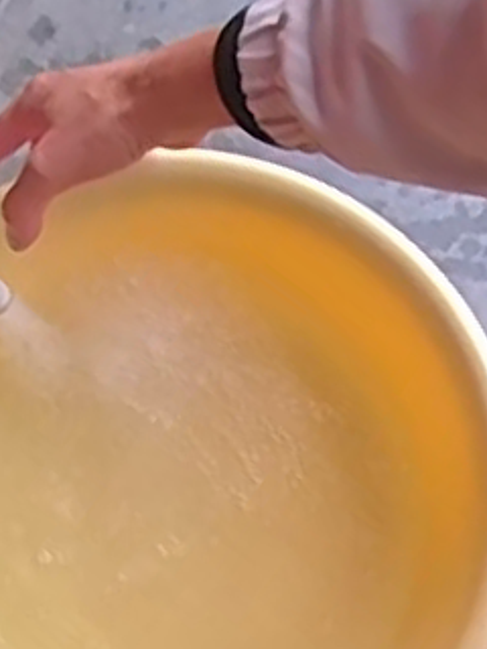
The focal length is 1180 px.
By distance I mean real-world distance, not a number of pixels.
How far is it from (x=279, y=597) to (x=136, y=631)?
0.087 meters

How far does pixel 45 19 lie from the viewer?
148.1cm

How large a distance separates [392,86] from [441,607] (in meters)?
0.362

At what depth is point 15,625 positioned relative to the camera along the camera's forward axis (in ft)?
2.206

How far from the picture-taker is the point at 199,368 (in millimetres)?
710

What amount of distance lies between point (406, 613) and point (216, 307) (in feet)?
0.698

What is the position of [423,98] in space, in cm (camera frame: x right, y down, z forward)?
(6.4, -8.0, 43.5)

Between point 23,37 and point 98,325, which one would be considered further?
point 23,37

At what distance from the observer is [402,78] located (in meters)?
0.433

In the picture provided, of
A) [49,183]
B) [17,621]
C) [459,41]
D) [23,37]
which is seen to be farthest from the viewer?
[23,37]

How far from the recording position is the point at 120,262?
0.704 m

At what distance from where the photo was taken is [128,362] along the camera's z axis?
2.315 feet

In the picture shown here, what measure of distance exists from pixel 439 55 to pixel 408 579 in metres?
0.369

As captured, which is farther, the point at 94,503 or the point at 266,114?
the point at 94,503

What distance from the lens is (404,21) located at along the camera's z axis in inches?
16.63

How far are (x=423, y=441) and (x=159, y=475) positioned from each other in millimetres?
157

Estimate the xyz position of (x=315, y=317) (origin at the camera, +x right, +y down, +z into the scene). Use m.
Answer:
(0.043, -0.004, 0.727)

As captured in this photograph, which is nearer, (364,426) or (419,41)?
(419,41)

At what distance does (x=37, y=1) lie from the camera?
1.485 m

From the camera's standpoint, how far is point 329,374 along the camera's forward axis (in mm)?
715

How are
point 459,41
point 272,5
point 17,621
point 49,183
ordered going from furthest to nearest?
point 17,621
point 49,183
point 272,5
point 459,41

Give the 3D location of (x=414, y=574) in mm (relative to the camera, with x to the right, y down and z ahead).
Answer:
(100, 147, 695)

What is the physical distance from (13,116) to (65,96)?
5.0 centimetres
